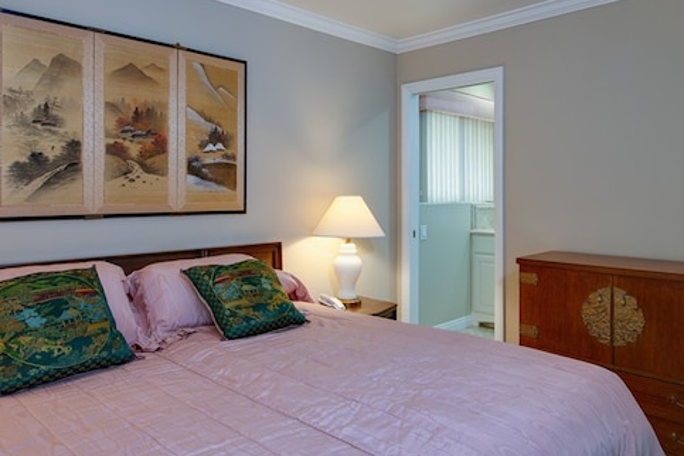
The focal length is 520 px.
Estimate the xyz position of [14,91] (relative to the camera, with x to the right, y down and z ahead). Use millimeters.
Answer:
(-1444, -603, 2283)

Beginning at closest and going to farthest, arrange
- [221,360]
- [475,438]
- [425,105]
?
[475,438]
[221,360]
[425,105]

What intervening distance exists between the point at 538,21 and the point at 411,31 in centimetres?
92

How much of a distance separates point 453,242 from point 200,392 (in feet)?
11.7

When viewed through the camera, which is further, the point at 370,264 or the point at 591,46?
the point at 370,264

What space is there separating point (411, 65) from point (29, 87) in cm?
274

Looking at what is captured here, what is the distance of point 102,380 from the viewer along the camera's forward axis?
1.78 m

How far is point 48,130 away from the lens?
2387 millimetres

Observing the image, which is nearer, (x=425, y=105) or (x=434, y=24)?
(x=434, y=24)

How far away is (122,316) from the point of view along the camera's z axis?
84.6 inches

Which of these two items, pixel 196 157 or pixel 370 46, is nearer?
pixel 196 157

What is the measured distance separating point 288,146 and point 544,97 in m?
1.72

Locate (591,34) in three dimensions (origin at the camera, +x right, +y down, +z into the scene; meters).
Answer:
(1.53, -1.19, 3.19)

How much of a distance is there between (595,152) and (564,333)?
115 cm

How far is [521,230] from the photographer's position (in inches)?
140

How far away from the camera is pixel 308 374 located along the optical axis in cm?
180

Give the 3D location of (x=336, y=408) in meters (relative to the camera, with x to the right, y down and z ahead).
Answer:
(-0.02, 0.52, 1.51)

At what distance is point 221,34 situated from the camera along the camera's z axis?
3057 mm

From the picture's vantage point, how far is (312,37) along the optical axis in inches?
140

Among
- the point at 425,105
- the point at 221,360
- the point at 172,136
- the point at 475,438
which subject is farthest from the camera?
the point at 425,105

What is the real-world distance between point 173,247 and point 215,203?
359 millimetres

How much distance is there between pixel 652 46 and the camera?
9.74 feet

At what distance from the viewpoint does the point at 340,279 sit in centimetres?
345
